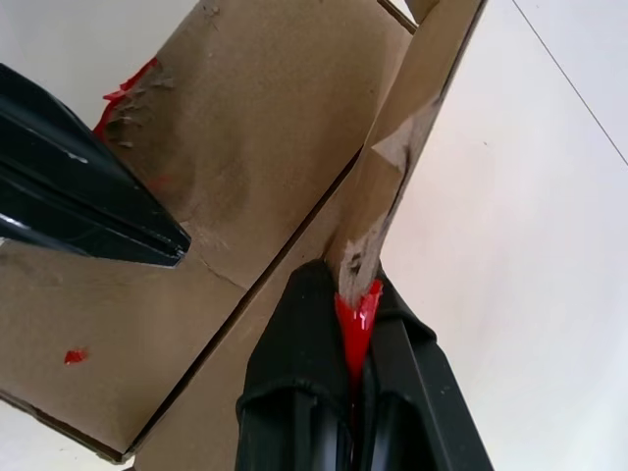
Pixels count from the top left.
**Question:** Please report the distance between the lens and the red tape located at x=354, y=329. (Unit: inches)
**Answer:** 2.4 in.

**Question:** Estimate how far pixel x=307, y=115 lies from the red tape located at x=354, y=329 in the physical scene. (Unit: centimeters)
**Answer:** 7.3 cm.

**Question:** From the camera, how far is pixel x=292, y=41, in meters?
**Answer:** 0.112 m.

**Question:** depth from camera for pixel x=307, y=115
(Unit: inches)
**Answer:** 4.5 in.

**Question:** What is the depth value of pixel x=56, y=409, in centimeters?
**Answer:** 9.7 cm.

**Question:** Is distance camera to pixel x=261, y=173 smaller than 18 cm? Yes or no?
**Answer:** Yes.

